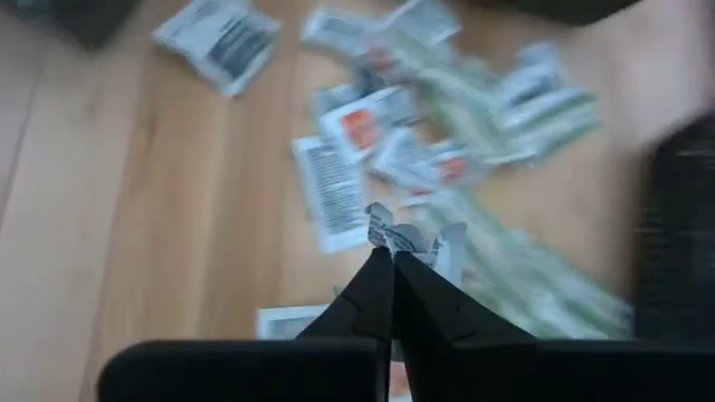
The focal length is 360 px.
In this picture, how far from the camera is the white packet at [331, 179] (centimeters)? Depth: 19.4 centimeters.
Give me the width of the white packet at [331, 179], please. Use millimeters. Just about 31 millimeters.
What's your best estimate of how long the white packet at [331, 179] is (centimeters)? Best guess, 6.1 centimeters.
